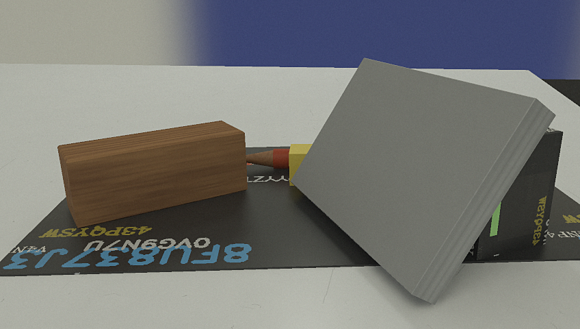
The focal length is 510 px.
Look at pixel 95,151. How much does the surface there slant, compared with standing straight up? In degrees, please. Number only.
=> 90
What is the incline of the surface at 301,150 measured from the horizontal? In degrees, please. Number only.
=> 1
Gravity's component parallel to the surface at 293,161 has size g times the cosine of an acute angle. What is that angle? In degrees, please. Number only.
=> 0
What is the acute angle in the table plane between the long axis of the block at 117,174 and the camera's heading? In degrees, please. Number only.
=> 60
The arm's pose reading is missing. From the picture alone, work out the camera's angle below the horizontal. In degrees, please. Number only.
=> 19
